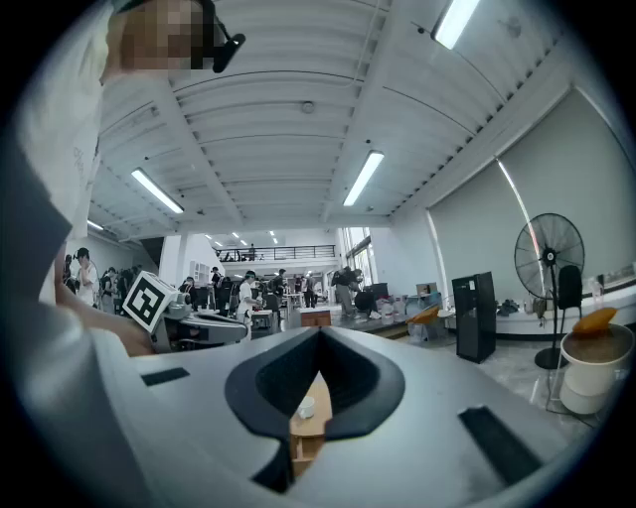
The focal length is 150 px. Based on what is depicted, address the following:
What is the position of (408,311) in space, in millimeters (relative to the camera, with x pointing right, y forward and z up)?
(1949, 2723, -1404)

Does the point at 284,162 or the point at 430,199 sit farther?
the point at 430,199

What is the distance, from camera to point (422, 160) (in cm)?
202.0

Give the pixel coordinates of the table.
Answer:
(318, 390)

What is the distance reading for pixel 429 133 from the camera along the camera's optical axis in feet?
4.908

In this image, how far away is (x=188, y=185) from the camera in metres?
2.081

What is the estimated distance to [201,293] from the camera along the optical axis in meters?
3.012

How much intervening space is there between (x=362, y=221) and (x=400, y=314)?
8.764 feet

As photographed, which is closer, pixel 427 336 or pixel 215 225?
pixel 427 336

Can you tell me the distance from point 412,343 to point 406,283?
1798 millimetres

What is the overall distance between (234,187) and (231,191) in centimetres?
17.3

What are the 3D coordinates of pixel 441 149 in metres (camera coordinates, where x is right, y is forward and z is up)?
(2.013, 1.723, 1.565)

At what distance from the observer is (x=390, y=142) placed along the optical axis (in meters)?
1.745

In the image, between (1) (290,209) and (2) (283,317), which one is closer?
(1) (290,209)

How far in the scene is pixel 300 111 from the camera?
131.5 cm

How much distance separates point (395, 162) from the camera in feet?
6.968

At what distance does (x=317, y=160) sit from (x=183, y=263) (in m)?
3.980

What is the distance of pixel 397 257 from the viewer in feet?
13.192
